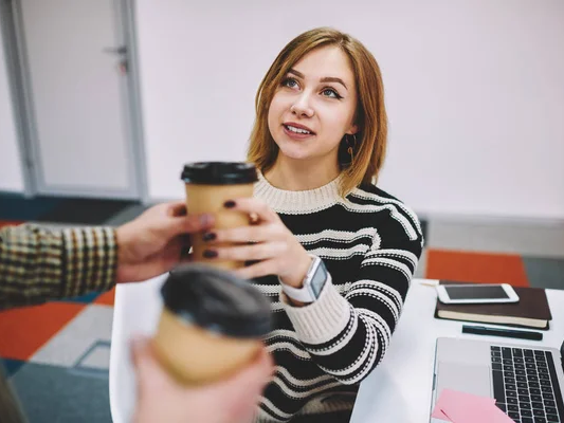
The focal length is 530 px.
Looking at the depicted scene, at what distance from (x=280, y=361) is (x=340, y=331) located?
0.33m

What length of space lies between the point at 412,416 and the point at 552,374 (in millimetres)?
317

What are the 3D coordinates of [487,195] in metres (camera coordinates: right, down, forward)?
(1.50, -0.12, 3.85)

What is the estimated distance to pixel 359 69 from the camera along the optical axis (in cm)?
121

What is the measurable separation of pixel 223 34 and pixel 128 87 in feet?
2.89

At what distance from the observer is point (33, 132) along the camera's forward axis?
14.7ft

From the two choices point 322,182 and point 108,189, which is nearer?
point 322,182

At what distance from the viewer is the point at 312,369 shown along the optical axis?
45.4 inches

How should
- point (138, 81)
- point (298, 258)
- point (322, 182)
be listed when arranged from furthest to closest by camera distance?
point (138, 81) → point (322, 182) → point (298, 258)

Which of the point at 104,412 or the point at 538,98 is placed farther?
the point at 538,98

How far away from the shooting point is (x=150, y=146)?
4.27 m

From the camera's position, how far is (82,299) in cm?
292

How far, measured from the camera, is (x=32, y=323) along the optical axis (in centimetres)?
268

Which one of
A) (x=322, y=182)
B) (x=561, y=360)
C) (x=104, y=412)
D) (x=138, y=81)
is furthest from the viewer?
(x=138, y=81)

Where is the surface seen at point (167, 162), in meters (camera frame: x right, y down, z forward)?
(-0.92, -0.40, 4.28)

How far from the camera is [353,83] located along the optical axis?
1.23 meters

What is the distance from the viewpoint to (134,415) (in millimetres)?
461

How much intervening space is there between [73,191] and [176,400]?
4.51 meters

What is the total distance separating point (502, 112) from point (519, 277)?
1.23 m

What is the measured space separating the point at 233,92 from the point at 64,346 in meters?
2.25

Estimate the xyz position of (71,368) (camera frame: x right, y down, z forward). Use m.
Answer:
(-0.91, 0.68, 2.30)

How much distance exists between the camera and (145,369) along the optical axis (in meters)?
0.45

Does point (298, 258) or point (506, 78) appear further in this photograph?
point (506, 78)
